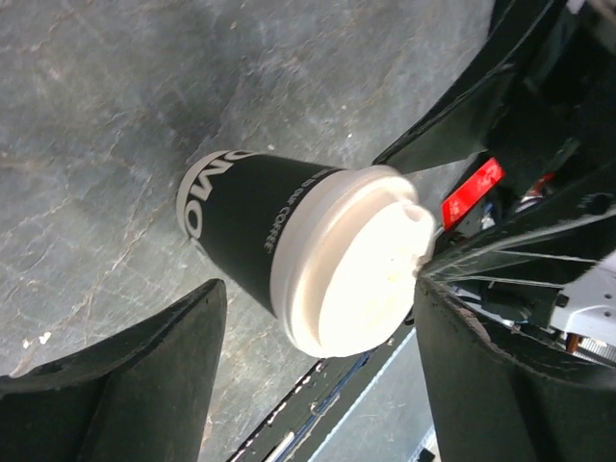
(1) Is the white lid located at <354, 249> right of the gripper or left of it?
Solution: right
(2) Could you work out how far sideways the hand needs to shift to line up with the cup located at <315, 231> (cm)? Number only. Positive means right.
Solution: -0.1
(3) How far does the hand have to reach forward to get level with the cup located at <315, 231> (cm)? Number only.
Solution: 1.8
